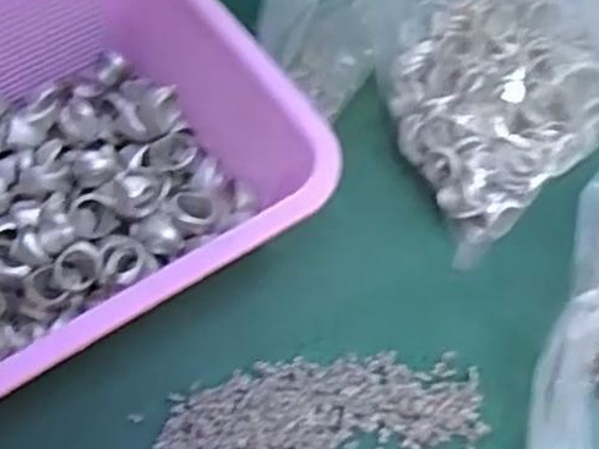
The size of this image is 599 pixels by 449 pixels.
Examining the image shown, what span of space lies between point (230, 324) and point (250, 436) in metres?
0.066

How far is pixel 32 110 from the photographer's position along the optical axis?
0.456 m

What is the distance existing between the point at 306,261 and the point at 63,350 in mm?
160

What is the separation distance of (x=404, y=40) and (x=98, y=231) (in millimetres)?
219

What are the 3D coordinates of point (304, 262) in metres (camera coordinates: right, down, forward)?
(0.002, 0.022, 0.459)

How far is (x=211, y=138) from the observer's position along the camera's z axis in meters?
0.472

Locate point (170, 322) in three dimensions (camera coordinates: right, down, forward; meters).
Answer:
(-0.070, 0.054, 0.425)

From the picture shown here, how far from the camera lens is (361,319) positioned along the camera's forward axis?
45.1cm

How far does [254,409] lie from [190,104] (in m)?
0.185

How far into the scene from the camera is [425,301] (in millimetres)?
460

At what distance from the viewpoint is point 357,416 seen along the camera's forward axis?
1.364 feet

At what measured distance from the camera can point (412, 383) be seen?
42.9 cm

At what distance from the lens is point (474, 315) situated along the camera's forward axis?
45.7 centimetres

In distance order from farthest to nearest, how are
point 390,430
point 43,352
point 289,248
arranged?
point 289,248
point 390,430
point 43,352

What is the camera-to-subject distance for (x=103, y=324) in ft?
1.182

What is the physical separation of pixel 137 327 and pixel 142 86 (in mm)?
160

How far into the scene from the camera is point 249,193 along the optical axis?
0.452 meters

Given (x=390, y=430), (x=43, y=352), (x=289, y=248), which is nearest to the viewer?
(x=43, y=352)

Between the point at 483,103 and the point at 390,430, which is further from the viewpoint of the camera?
the point at 483,103

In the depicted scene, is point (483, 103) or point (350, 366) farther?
point (483, 103)

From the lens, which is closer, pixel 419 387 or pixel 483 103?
pixel 419 387

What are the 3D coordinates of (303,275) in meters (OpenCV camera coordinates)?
(0.001, 0.030, 0.457)

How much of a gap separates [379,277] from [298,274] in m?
0.046
